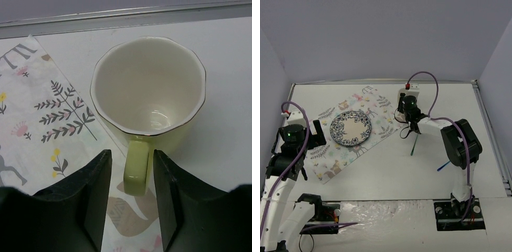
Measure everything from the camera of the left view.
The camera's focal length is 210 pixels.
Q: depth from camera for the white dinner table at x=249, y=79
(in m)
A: 0.254 m
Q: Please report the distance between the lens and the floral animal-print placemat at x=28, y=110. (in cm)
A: 28.3 cm
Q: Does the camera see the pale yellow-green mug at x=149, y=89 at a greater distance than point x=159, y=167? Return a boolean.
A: true
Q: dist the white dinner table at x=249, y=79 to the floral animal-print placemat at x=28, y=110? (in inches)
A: 11.5 in
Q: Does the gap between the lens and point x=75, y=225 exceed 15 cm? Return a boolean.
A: false
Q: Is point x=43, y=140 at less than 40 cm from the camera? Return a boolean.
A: true
